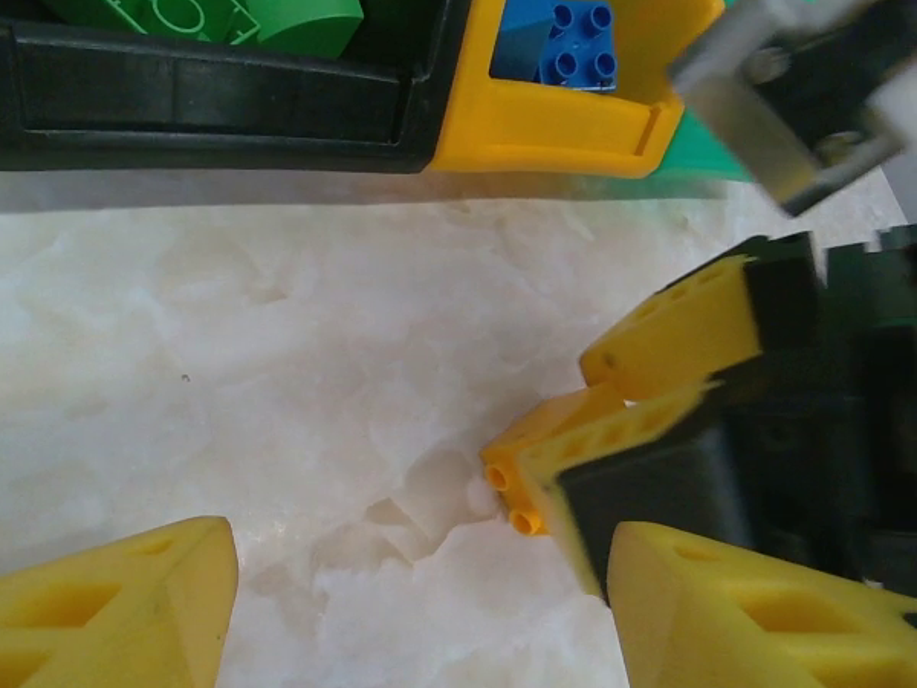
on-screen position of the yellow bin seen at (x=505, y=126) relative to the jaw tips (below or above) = above
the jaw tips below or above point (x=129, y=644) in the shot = above
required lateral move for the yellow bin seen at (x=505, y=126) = right
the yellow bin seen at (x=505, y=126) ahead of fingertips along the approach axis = 134 millimetres
